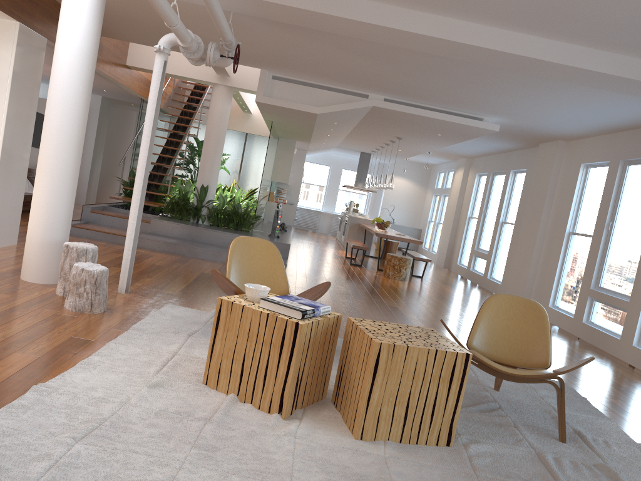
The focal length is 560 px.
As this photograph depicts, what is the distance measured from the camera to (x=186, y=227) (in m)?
8.23

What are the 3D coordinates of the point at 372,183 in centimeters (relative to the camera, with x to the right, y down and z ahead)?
(127, -137, 1346)

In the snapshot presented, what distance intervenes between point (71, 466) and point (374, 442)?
4.67 ft

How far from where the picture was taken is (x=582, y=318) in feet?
23.7

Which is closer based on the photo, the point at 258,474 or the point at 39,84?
the point at 258,474

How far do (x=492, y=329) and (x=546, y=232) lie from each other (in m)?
5.37

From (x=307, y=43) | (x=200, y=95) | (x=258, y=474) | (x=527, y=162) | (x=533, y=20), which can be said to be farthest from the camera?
(x=200, y=95)

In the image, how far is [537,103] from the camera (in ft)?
21.3

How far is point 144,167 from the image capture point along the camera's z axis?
4.79 m

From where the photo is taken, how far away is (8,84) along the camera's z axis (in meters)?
5.47

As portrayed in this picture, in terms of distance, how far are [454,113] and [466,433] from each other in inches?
223

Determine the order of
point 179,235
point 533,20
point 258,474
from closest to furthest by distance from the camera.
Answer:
point 258,474, point 533,20, point 179,235

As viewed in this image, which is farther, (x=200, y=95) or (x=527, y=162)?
(x=200, y=95)

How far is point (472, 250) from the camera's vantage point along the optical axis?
1202 cm

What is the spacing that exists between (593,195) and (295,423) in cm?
648

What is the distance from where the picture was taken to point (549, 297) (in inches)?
323

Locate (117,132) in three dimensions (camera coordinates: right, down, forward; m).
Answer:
(-4.78, -2.54, 13.06)

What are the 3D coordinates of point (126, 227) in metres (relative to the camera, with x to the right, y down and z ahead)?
(-2.87, -0.20, 8.19)

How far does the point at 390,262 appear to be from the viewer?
9.54 meters

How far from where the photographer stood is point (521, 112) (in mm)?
7138

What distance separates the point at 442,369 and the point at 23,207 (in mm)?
8171

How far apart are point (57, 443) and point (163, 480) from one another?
1.55 ft
